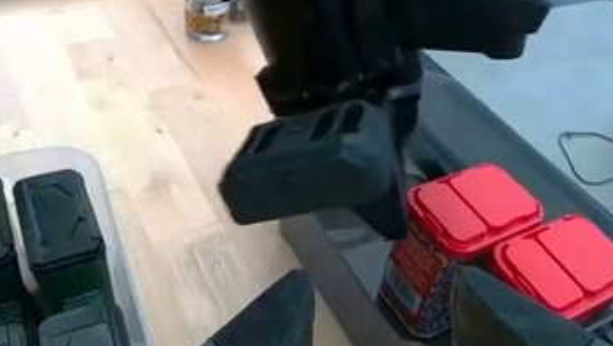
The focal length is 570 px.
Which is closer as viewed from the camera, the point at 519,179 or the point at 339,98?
the point at 339,98

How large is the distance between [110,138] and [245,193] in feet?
0.90

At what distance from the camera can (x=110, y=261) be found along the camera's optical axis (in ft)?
0.85

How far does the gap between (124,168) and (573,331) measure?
37.0 centimetres

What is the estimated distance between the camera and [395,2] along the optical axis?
0.725 feet

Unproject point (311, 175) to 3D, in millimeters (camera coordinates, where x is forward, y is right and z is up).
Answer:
(177, 2, -1)

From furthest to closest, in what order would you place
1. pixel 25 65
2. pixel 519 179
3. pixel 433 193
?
pixel 25 65
pixel 519 179
pixel 433 193

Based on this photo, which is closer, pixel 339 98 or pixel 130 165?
pixel 339 98

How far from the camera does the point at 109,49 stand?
0.51m

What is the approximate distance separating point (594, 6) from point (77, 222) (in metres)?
3.21

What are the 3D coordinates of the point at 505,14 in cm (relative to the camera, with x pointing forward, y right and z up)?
(21.3, 7.6, 6.0)

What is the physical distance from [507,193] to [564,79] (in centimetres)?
227.1

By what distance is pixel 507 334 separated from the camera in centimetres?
7.6

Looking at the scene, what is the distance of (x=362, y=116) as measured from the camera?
18.8 cm

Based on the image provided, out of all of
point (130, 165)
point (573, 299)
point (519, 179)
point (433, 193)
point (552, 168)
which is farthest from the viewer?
point (130, 165)

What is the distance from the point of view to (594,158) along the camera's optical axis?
1.93m

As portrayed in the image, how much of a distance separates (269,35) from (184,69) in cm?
29.5

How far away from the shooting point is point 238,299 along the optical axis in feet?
1.09

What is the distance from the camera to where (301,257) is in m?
0.35

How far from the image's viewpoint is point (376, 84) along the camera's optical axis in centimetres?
23.1

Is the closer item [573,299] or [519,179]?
[573,299]

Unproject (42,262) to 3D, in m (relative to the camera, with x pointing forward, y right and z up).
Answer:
(0.236, -0.110, -0.038)

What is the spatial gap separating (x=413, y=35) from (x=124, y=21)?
40.1cm
